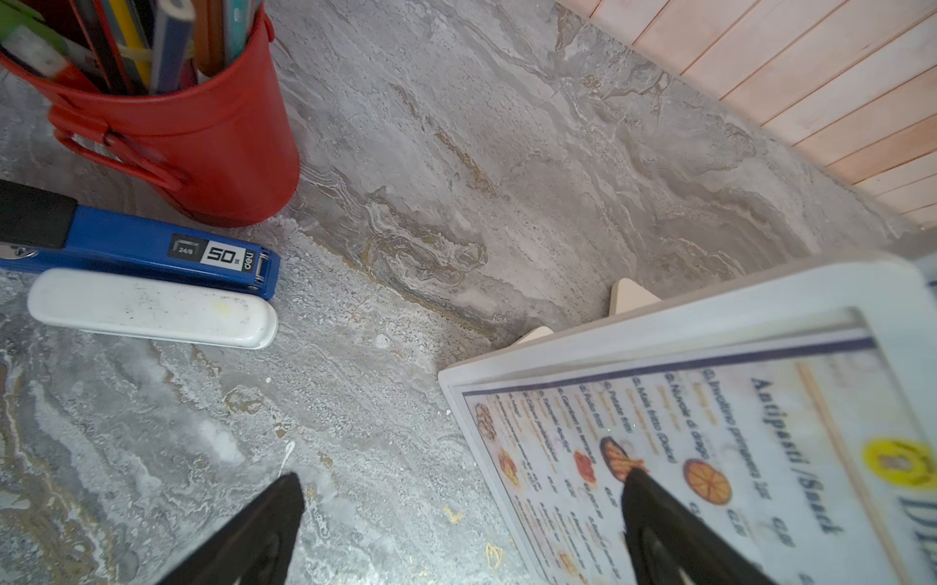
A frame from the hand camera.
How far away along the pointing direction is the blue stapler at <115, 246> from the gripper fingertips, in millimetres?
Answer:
Along the gripper's pointing direction, the blue stapler at <115, 246> lies ahead of the fingertips by 99 mm.
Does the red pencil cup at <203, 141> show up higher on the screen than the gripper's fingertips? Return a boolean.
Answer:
True.
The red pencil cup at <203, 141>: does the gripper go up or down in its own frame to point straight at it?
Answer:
In the end effector's frame, pointing straight at the red pencil cup at <203, 141> requires the gripper to move up.
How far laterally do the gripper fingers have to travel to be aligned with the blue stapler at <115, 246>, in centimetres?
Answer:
With respect to the gripper tips, the lateral displacement of the blue stapler at <115, 246> is 17.6 cm to the left.
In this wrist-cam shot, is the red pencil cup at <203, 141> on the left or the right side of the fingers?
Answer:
Relative to my fingers, the red pencil cup at <203, 141> is on my left.
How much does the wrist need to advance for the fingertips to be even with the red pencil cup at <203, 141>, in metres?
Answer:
The along-axis distance from the fingertips to the red pencil cup at <203, 141> works out to 0.100 m.
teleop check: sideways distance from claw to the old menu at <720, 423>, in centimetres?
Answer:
The lateral move that lines the hand up with the old menu at <720, 423> is 8.0 cm to the right.
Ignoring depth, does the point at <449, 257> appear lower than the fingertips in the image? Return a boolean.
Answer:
False.
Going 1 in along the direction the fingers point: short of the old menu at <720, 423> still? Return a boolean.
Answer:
False
